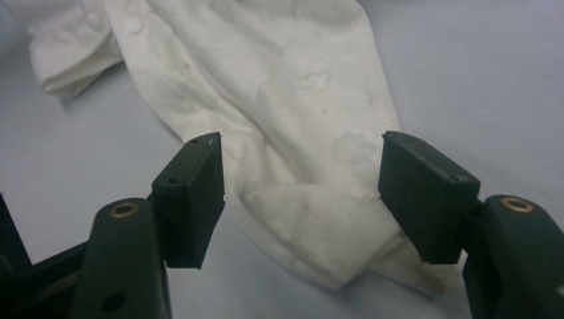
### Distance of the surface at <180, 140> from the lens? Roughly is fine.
Approx. 16 cm.

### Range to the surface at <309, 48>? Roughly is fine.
Approx. 14 cm.

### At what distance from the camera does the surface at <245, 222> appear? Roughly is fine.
Approx. 11 cm.

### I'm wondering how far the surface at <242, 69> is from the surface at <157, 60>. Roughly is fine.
Approx. 5 cm.

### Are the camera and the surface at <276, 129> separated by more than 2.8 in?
Yes.

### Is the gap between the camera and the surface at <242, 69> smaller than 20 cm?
Yes.

